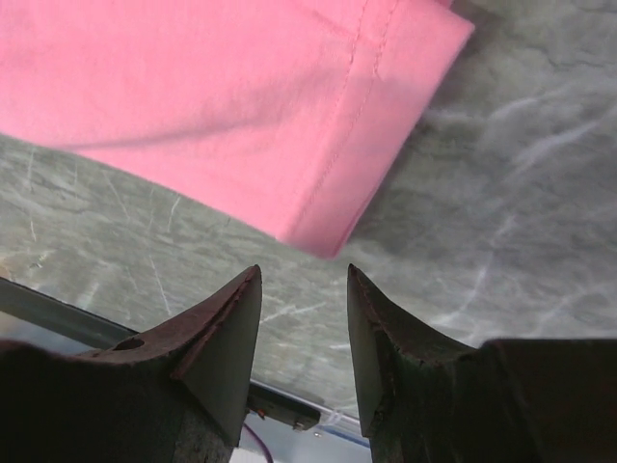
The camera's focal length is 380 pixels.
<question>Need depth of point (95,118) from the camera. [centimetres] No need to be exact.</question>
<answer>13</answer>
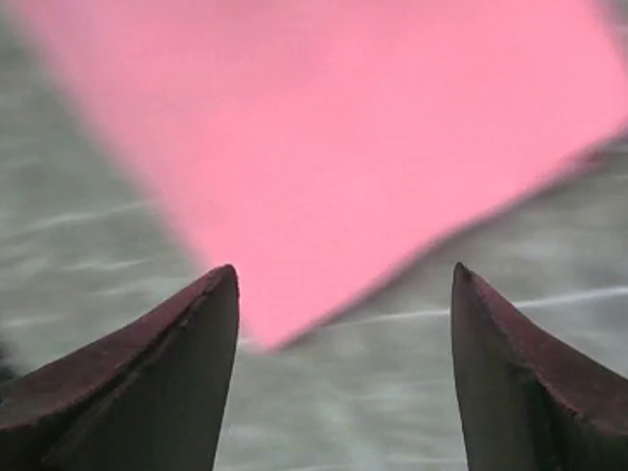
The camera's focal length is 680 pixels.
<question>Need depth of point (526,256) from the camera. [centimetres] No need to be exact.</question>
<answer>28</answer>
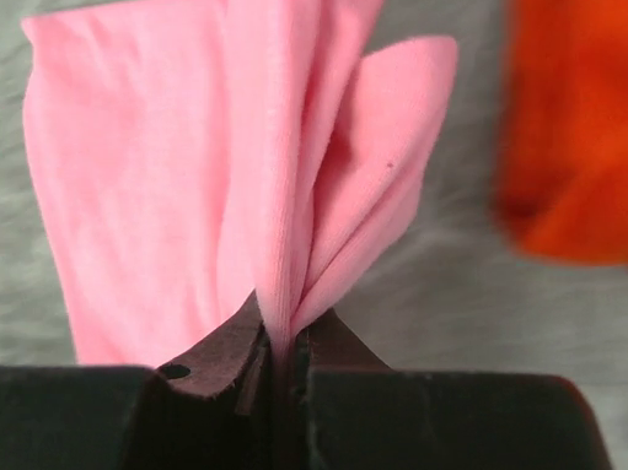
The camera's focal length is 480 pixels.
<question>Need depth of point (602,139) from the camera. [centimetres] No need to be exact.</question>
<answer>16</answer>
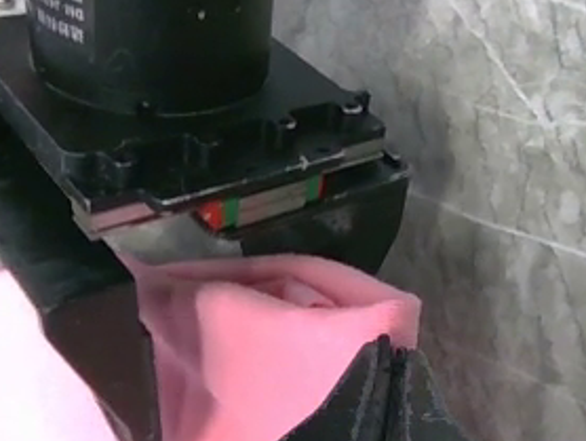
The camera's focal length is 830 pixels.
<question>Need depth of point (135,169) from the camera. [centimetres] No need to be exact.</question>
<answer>18</answer>
